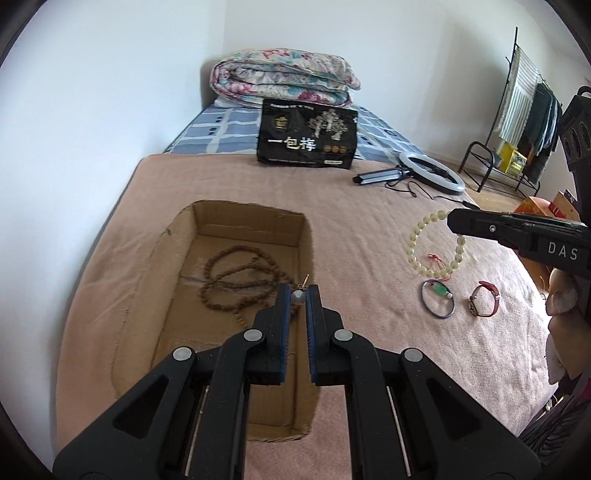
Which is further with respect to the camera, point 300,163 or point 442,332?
point 300,163

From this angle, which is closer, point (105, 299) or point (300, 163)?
point (105, 299)

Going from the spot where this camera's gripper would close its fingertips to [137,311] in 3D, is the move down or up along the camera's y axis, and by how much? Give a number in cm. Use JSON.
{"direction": "down", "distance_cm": 4.3}

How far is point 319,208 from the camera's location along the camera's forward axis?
1.379 ft

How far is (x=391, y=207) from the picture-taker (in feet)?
1.508

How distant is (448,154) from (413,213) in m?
2.011

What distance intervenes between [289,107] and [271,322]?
48.3cm

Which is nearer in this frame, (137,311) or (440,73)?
(137,311)

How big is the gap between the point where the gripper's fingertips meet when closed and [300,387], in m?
0.124

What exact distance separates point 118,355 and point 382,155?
2.725 feet

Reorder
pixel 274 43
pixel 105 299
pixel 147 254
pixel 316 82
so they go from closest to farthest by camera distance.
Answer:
pixel 105 299, pixel 147 254, pixel 316 82, pixel 274 43

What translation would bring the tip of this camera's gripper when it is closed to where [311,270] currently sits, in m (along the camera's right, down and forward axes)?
(0.016, 0.005, 0.109)

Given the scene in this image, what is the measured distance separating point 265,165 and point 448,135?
2.075 m

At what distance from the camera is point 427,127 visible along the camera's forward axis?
1634 millimetres

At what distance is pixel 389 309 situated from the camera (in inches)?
10.91

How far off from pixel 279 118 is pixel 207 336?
444 millimetres

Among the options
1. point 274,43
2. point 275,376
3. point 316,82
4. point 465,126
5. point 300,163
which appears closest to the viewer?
point 275,376

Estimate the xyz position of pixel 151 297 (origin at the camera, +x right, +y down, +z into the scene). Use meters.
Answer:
(-0.156, 0.070, 0.202)

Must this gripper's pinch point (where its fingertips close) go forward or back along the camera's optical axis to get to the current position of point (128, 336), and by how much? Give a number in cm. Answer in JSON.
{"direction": "forward", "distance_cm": 2.2}

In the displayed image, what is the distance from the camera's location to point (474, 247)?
402 mm

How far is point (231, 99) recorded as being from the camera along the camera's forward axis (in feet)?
3.044

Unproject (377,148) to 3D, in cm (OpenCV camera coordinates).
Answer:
(30.3, -31.5, 77.3)

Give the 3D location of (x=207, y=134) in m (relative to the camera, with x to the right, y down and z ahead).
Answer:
(-0.303, -0.332, 0.684)

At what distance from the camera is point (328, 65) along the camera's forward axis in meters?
0.866

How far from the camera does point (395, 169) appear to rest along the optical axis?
55.2cm

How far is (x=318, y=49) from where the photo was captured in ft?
3.822

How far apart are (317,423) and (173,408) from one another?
7.88 inches
